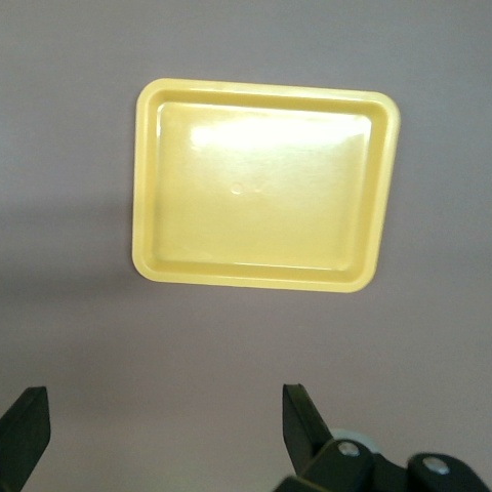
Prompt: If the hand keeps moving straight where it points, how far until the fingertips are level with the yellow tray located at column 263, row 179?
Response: roughly 39.4 cm

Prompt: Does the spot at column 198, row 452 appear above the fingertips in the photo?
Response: no

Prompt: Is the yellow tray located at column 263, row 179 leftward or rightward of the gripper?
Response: right

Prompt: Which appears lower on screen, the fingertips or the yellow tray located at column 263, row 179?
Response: the fingertips

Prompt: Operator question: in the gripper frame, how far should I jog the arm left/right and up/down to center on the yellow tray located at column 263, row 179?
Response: 11.3 cm right and 10.8 cm up

